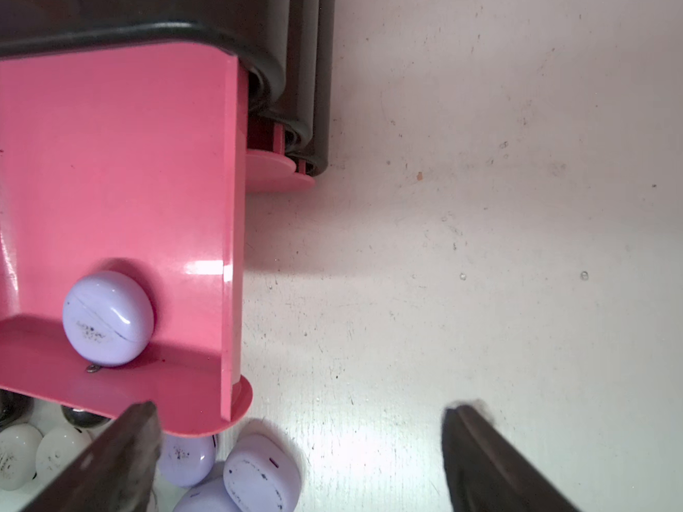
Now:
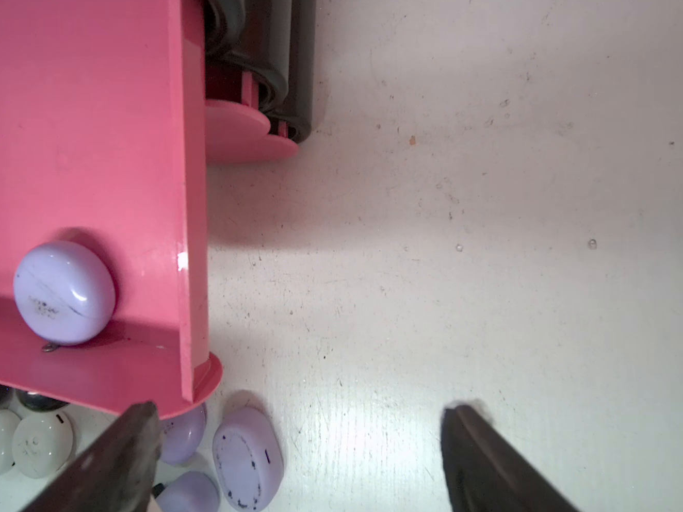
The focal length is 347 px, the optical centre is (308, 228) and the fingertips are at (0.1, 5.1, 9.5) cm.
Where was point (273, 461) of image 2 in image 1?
[286, 476]
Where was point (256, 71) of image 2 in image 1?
[286, 123]
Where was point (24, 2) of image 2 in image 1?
[85, 62]
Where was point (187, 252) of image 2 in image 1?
[228, 285]
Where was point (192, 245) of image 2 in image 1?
[233, 279]
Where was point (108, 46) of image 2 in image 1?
[158, 101]
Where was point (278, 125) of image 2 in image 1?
[299, 163]
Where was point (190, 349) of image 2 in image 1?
[228, 374]
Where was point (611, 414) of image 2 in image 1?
[602, 434]
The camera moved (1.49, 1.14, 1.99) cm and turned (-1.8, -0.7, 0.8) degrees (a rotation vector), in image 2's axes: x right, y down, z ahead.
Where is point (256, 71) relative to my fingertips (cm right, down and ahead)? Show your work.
Match in image 1: (286, 123)
Lens distortion: small
Without the rotation = (286, 123) rotated by (1.8, 0.7, -0.8) degrees = (288, 111)
Parallax in y = 111 − 71 = 40 px
Pixels from centre = 111 − 228 = -117 px
Depth = (focal length × move down − pixels from centre × move ahead) ÷ parallax = (347 × 1.14 − (-117) × 1.99) ÷ 40 = (395.58 − (-232.83)) ÷ 40 = 628.41 ÷ 40 = 15.7 cm
Right of the camera ≈ -2.3 cm
Down from the camera ≈ -6.6 cm
From the fingertips = (right, down, depth) − fingertips = (-2.3, -6.6, 15.7) − (0.1, 5.1, 9.5) = (-2.4, -11.7, 6.2) cm
Is that point where the fingertips would close? no
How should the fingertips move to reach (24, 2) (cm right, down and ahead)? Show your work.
Match in image 1: (85, 62)
Lens distortion: small
Without the rotation = (85, 62) rotated by (1.8, 0.7, -0.8) degrees = (85, 53)
Parallax in x = 85 − 24 = 61 px
Pixels from centre = 85 − 308 = -223 px
Depth = (focal length × move right − pixels from centre × move ahead) ÷ parallax = (347 × 1.49 − (-223) × 1.99) ÷ 61 = (517.03 − (-443.77)) ÷ 61 = 960.8 ÷ 61 = 15.8 cm
Right of the camera ≈ -12.9 cm
Down from the camera ≈ -9.6 cm
From the fingertips = (right, down, depth) − fingertips = (-12.9, -9.6, 15.8) − (0.1, 5.1, 9.5) = (-13.0, -14.7, 6.3) cm
Is that point where the fingertips would close? no
